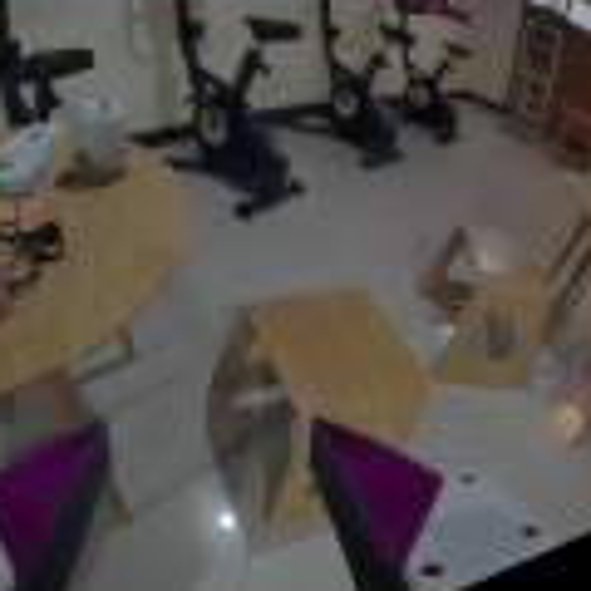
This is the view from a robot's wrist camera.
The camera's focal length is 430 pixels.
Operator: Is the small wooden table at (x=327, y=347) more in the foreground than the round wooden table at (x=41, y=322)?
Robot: no
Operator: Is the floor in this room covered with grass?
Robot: No, the floor has a smooth, light-coloured, tiled surface.
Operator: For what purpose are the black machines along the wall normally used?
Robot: They are exercise bikes, which are normally used for indoor cycling workouts.
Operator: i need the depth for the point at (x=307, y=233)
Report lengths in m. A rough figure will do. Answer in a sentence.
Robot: It's about 2.2 meters away.
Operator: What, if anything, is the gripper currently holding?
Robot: The gripper is not holding anything.
